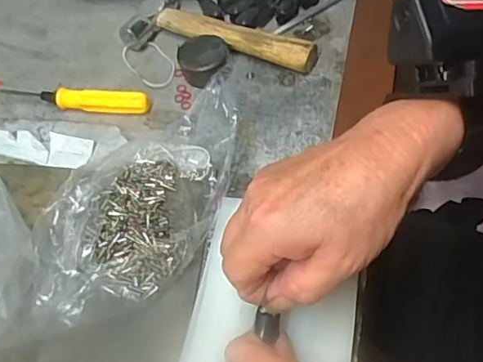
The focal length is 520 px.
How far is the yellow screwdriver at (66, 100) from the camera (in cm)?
39.4
